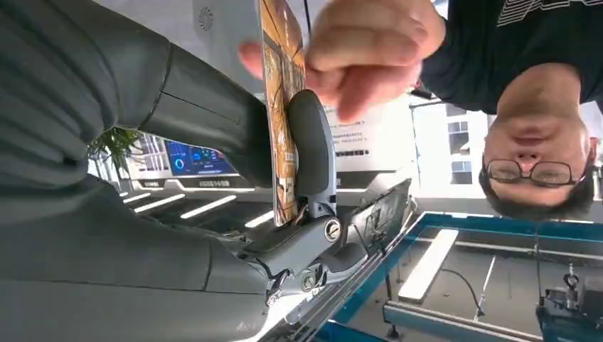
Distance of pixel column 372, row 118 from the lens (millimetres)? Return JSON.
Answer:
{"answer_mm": 5618}
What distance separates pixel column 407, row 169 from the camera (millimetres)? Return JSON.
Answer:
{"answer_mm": 5533}
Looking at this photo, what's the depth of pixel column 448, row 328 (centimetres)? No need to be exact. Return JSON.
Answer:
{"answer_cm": 212}
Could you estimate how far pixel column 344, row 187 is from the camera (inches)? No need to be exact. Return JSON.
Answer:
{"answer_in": 245}
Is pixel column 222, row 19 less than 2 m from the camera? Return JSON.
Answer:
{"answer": true}
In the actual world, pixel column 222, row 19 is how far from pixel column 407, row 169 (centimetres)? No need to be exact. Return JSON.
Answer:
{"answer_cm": 488}
